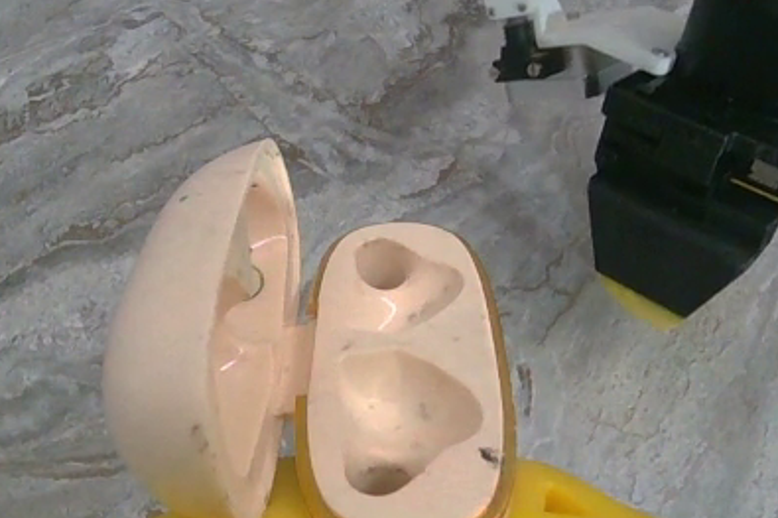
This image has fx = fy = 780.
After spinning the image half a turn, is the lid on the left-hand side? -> no
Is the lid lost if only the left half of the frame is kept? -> no
